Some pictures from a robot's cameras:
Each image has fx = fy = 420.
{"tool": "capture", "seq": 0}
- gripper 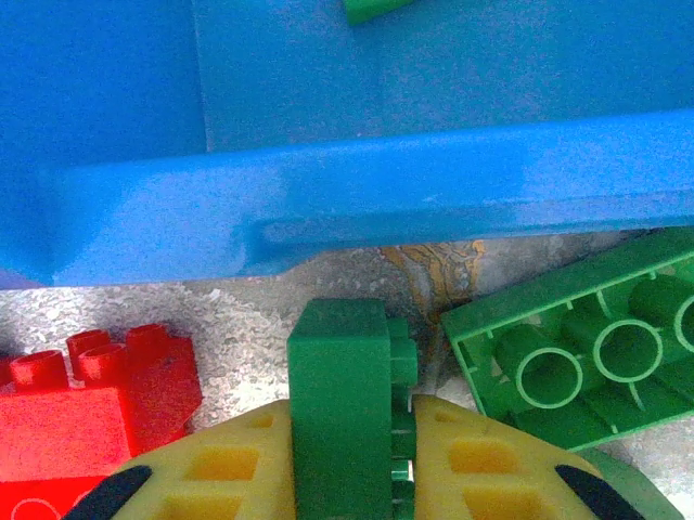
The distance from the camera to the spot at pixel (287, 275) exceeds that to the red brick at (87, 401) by 1.0 inches.
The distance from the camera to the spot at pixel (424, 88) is 3.8 inches.
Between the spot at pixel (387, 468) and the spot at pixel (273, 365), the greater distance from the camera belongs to the spot at pixel (273, 365).
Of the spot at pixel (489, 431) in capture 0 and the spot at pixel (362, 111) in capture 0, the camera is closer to the spot at pixel (489, 431) in capture 0.
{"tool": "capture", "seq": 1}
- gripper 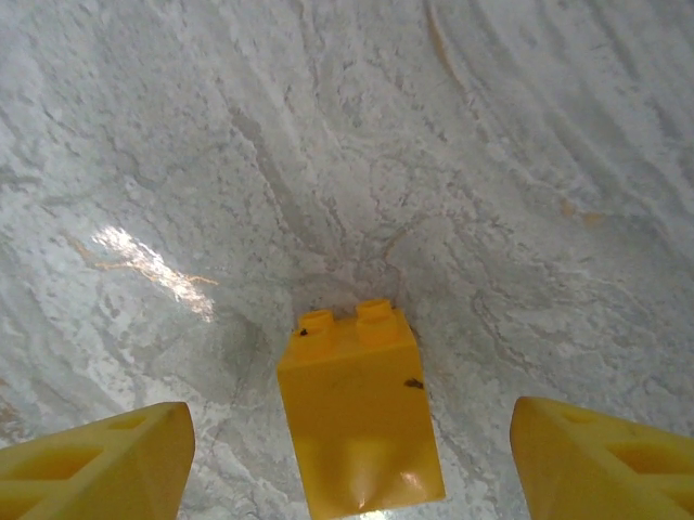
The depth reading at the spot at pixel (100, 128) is 4.6 inches.
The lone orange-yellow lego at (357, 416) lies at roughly 3.7 inches from the camera.
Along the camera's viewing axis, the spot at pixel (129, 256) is 4.8 inches out.
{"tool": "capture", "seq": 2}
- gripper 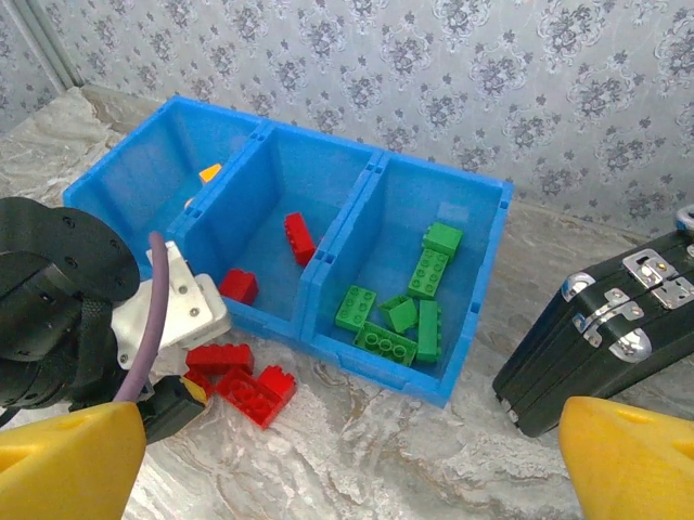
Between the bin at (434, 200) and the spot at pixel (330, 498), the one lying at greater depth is the bin at (434, 200).
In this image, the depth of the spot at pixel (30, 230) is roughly 7.4 inches.
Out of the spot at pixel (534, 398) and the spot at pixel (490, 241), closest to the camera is the spot at pixel (534, 398).
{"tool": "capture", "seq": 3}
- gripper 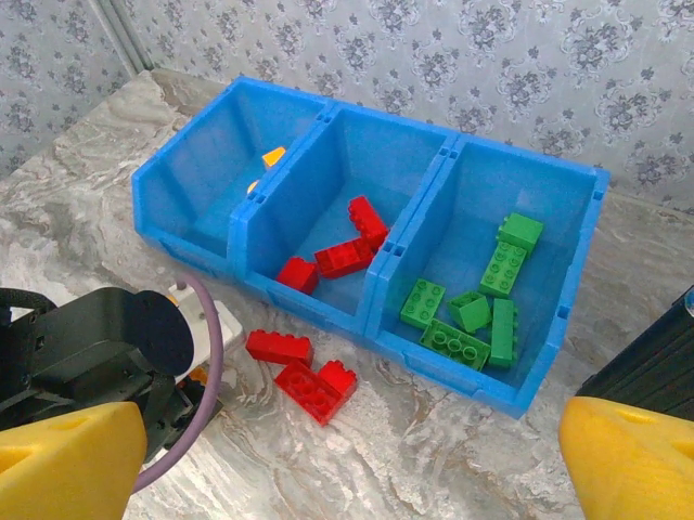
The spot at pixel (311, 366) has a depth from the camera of 17.4 inches.
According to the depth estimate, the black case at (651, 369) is 10.8 inches from the camera.
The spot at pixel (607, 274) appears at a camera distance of 18.5 inches.
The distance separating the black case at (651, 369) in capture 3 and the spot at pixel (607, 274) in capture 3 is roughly 8.8 inches.
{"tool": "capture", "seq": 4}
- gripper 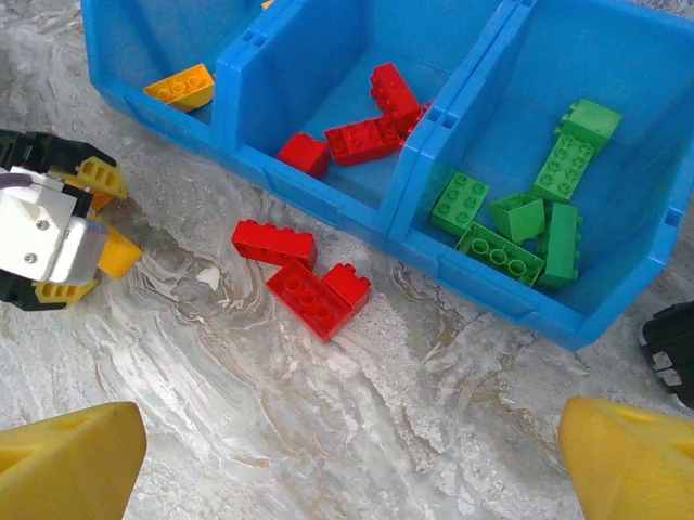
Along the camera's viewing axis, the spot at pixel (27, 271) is 9.3 inches out.
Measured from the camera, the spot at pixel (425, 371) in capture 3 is 15.2 inches away.
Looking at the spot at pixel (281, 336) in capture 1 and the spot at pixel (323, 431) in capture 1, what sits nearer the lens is the spot at pixel (323, 431) in capture 1.
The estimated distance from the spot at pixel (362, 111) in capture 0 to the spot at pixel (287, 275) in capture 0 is 1.7 inches.
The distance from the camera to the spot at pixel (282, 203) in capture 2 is 23.4 inches.
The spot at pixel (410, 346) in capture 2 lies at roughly 17.6 inches from the camera.
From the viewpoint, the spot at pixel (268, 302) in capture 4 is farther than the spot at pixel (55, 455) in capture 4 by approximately 10.9 inches.
